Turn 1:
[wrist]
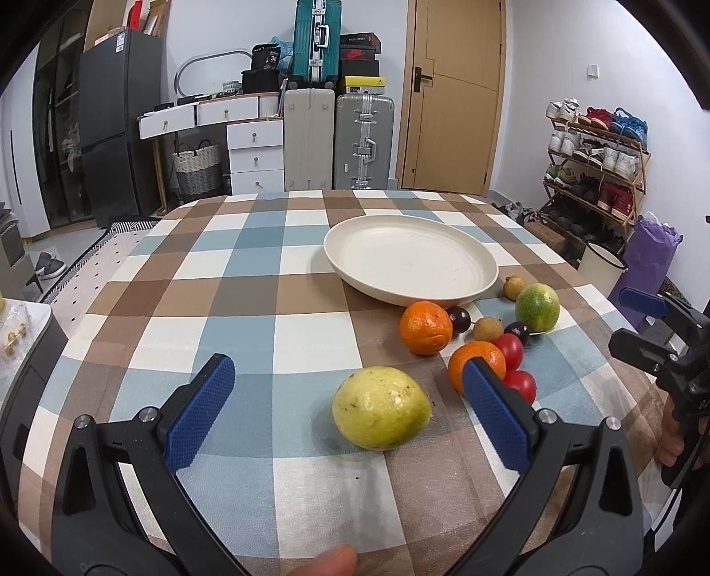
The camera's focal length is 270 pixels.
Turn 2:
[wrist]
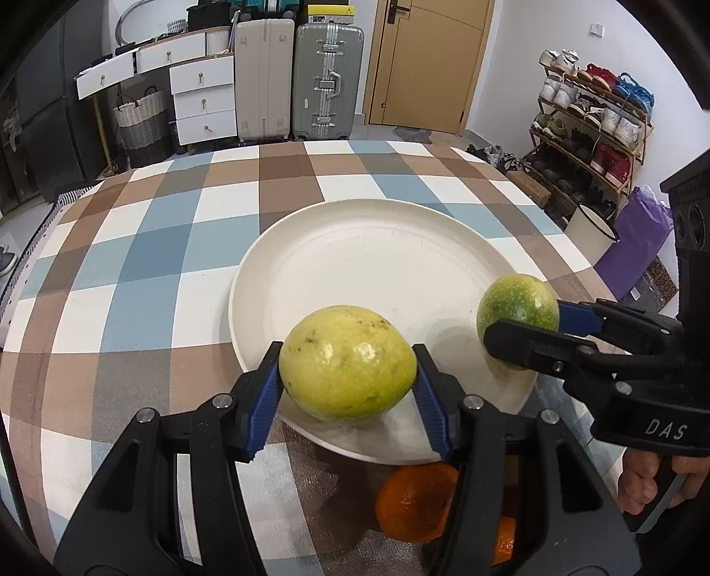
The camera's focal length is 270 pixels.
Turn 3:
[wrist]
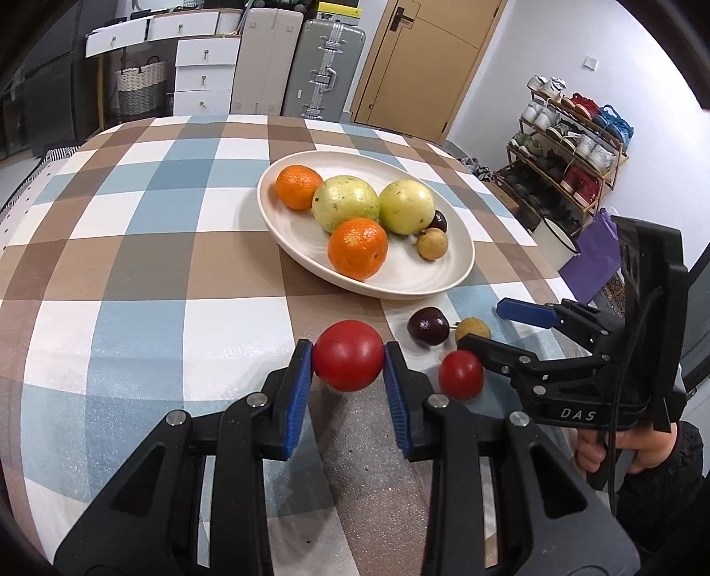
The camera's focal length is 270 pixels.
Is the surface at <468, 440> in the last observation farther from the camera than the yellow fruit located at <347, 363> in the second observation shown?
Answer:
No.
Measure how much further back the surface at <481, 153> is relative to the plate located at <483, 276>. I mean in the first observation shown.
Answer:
230.9 centimeters.
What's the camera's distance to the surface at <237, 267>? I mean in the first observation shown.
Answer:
34.0 centimeters.
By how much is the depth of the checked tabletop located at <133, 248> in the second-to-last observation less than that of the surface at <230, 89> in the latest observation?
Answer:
138.2 centimeters.
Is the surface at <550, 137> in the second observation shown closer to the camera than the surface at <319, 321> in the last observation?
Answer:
No.
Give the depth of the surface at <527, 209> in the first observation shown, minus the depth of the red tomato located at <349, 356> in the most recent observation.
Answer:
179.0 centimeters.
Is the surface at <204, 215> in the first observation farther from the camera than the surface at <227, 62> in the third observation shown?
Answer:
No.
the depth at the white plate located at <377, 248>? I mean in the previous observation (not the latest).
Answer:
24.7 centimeters.
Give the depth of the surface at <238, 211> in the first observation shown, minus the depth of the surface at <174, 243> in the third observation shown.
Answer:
30.6 centimeters.
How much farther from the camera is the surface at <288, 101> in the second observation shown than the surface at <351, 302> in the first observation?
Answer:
144.8 centimeters.
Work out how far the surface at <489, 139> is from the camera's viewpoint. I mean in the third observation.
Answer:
222.9 centimeters.
